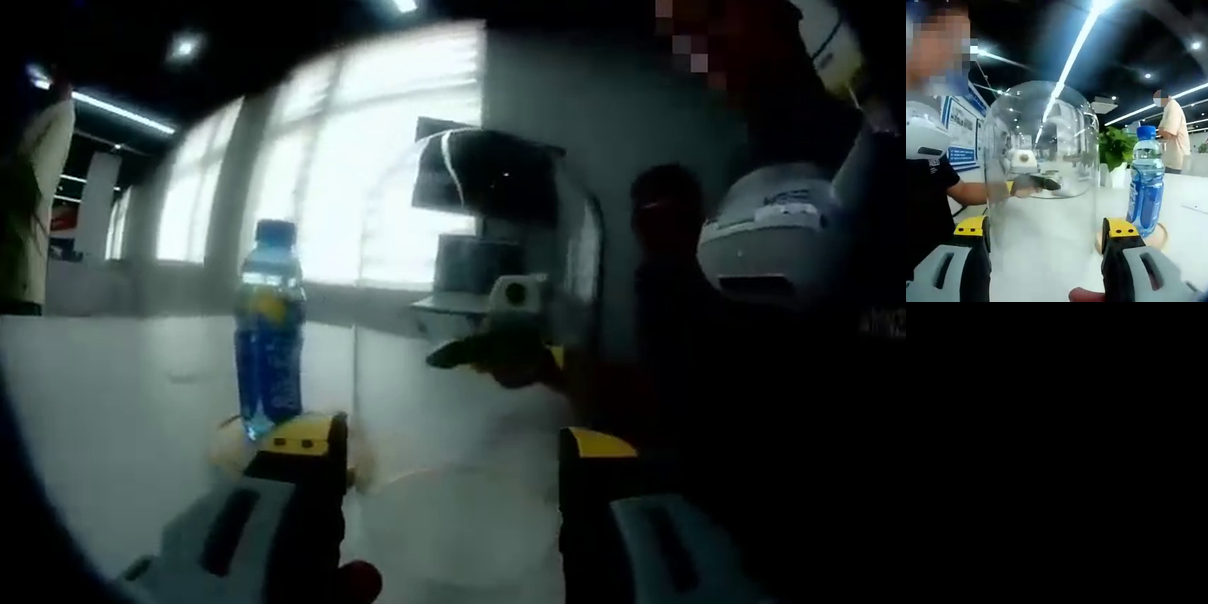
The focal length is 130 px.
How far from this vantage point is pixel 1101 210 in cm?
36.8

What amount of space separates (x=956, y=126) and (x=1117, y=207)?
94.83 inches

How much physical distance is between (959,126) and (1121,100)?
425.6 centimetres

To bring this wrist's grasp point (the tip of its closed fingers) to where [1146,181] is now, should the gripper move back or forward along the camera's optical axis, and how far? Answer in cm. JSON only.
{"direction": "forward", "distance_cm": 5.7}

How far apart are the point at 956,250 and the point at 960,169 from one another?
2439 millimetres

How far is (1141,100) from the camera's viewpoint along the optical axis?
326.6cm

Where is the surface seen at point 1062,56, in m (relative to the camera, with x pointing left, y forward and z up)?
(-0.146, 2.167, 1.870)

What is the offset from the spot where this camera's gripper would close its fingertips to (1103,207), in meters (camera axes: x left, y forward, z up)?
(-0.158, 0.271, -0.127)

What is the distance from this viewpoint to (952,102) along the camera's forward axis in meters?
1.570

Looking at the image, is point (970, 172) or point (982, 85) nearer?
point (970, 172)

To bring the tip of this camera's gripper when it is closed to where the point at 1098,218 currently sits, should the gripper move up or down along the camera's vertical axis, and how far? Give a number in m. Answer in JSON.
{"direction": "down", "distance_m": 0.124}

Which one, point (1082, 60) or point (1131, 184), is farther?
point (1082, 60)

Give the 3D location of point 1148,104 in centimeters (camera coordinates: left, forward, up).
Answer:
(-297.8, 339.7, 150.3)

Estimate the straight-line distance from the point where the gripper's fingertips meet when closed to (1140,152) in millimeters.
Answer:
176

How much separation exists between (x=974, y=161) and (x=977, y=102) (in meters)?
1.476

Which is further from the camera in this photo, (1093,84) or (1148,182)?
(1093,84)

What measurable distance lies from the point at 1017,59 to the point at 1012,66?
10.07 inches

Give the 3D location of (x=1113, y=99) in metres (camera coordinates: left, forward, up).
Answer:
(-1.742, 3.556, 1.565)

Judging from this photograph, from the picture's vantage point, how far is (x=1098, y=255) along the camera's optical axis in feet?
0.552

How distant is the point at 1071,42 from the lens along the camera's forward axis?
1.773 meters

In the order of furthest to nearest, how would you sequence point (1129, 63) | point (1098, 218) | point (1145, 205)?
point (1129, 63) → point (1098, 218) → point (1145, 205)

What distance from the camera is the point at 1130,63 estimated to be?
6.793ft

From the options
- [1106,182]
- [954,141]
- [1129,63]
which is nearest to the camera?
[1106,182]

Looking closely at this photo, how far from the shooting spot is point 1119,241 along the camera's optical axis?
6.4 cm

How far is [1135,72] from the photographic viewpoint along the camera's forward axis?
2281mm

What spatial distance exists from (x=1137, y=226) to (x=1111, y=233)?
0.180m

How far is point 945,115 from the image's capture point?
4.613 feet
